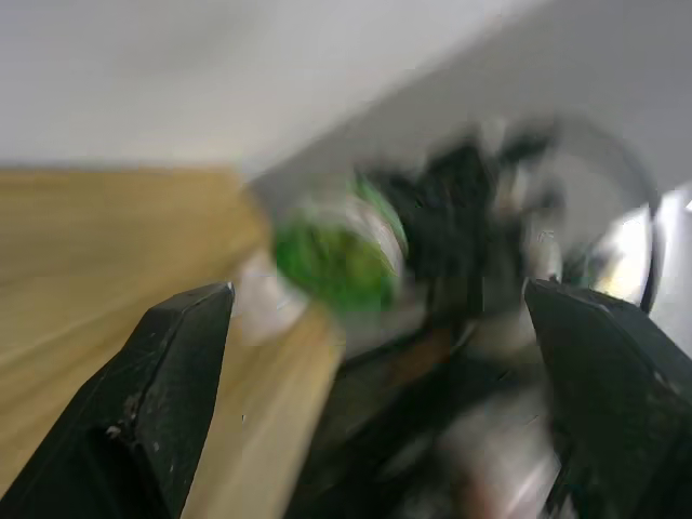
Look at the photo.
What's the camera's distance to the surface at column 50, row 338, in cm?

About 19.5 centimeters from the camera.

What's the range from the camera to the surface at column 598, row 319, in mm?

About 74 millimeters from the camera.

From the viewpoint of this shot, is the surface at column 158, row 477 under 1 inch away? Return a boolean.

False

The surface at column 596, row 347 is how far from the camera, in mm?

Roughly 74 millimeters from the viewpoint.

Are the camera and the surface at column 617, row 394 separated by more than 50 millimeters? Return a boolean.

True

